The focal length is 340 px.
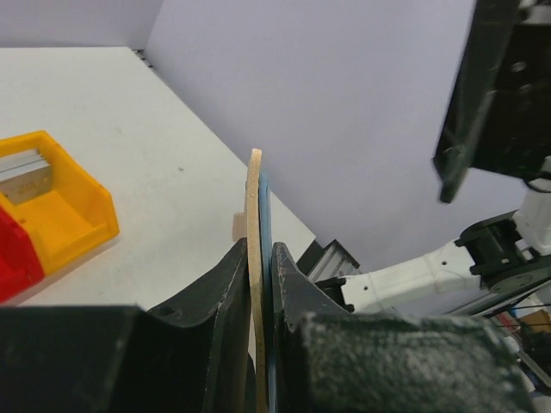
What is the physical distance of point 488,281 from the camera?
0.47 m

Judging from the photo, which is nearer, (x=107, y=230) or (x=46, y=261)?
(x=46, y=261)

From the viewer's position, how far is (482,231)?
1.587ft

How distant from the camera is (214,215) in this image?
694 millimetres

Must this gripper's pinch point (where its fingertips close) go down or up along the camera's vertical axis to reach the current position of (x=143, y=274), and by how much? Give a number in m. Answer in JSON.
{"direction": "down", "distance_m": 0.084}

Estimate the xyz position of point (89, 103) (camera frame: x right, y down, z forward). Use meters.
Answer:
(-0.373, -0.216, 0.678)

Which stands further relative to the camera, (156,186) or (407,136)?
(407,136)

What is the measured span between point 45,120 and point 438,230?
814 millimetres

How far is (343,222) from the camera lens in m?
0.84

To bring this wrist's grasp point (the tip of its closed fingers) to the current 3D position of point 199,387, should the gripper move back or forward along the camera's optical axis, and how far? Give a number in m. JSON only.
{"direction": "back", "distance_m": 0.086}

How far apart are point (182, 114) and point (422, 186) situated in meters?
0.59

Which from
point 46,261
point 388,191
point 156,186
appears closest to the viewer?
point 46,261

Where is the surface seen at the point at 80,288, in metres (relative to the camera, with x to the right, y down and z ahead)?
(-0.267, 0.108, 0.463)

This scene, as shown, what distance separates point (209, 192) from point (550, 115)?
0.61 m

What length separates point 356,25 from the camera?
0.68 metres

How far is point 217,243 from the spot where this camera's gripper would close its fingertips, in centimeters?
51.6

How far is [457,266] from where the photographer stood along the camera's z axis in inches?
18.94

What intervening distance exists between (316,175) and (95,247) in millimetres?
518

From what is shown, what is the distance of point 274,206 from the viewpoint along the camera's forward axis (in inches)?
32.67

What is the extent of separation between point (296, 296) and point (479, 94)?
0.16 meters

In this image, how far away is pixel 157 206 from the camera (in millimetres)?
624

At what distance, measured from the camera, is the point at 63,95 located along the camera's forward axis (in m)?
0.65

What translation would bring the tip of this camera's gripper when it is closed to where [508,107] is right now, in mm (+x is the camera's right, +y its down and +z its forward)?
(142, -78, 46)

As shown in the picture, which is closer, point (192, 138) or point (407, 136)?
point (407, 136)

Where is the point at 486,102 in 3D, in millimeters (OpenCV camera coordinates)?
(111, -56, 174)

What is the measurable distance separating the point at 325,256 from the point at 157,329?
0.80 m

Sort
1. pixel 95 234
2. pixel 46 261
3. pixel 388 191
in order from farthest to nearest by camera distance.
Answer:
1. pixel 388 191
2. pixel 95 234
3. pixel 46 261
